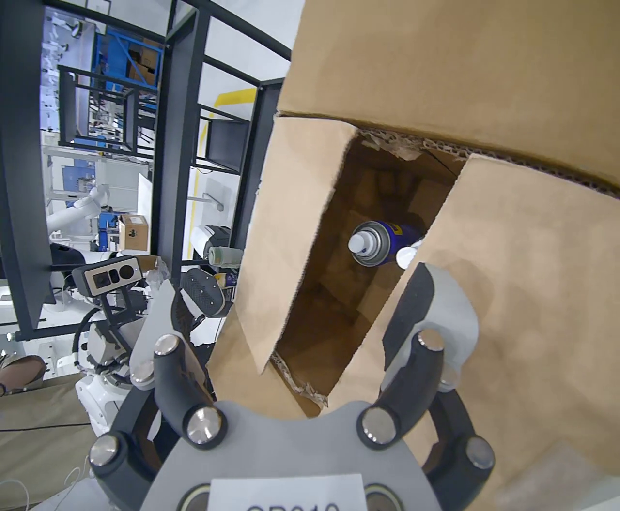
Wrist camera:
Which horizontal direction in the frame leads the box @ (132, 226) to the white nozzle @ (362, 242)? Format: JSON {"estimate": "right"}
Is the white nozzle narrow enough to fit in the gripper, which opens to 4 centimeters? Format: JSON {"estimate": true}
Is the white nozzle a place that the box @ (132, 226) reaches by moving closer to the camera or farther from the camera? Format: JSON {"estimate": "closer"}
